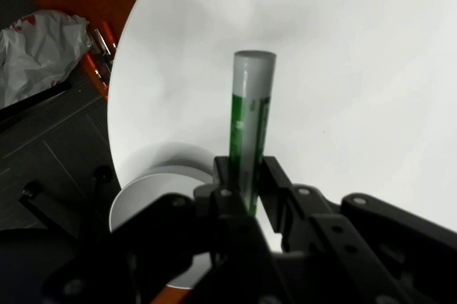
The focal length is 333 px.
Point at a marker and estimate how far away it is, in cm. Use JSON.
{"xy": [252, 82], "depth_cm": 13.6}
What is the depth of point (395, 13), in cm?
32.2
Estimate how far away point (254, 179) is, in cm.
15.8
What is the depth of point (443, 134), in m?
0.36
